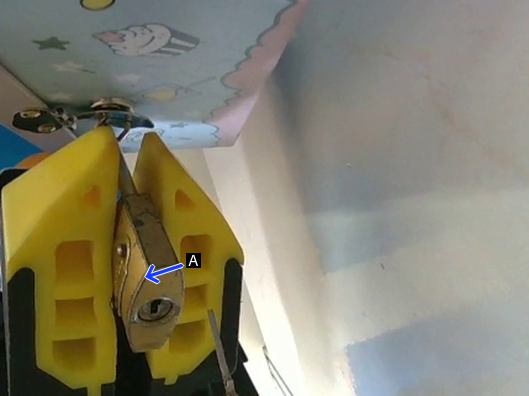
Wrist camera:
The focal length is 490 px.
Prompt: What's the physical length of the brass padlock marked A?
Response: 3.8 centimetres

